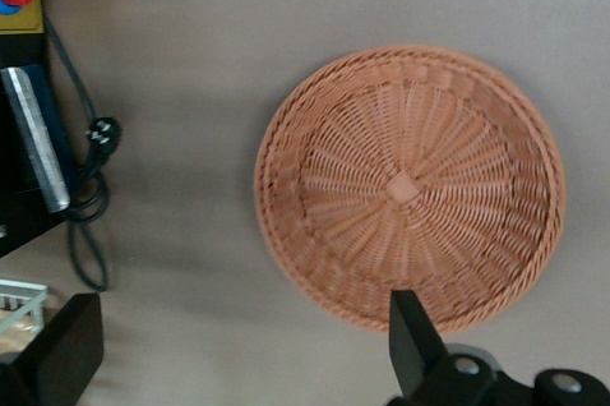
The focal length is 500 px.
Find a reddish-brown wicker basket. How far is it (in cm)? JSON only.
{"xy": [411, 171], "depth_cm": 50.6}
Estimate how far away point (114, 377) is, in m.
0.666
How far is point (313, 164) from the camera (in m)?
0.527
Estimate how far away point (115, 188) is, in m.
0.597
